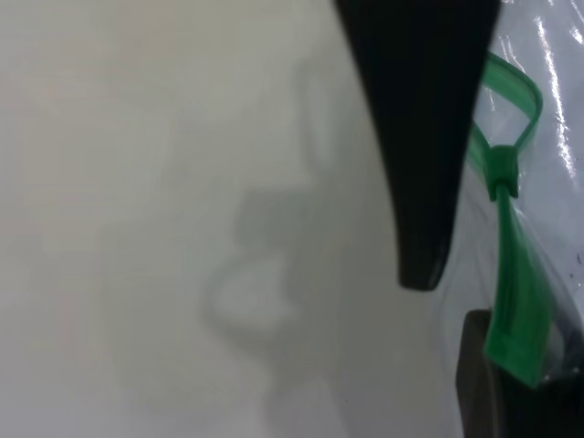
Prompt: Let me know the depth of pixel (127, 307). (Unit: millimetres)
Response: about 262 millimetres

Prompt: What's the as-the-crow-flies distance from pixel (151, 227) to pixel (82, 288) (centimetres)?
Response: about 4.2 centimetres

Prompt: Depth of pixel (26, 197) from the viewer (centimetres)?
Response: about 28.3 centimetres

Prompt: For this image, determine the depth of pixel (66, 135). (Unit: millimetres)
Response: about 292 millimetres

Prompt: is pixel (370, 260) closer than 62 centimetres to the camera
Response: yes

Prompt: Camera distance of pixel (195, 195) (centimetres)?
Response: about 27.7 centimetres

